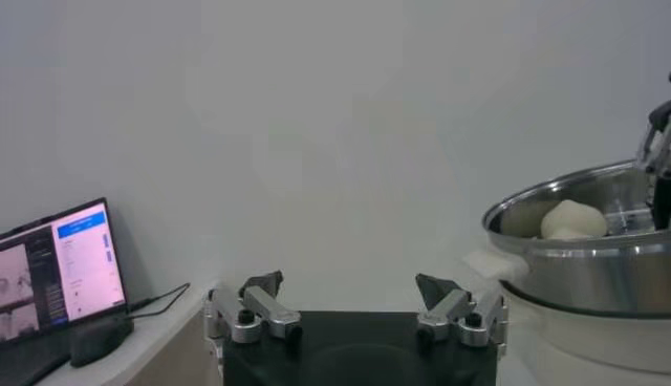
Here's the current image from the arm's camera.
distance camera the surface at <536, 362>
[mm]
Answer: Maybe 410 millimetres.
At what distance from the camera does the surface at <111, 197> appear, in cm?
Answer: Somewhere near 74.7 centimetres.
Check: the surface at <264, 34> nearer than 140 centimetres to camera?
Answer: yes
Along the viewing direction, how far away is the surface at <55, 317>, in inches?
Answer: It's roughly 28.1 inches from the lens.
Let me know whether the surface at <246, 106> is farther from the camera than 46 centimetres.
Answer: yes
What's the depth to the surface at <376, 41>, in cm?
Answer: That's 67.8 centimetres.
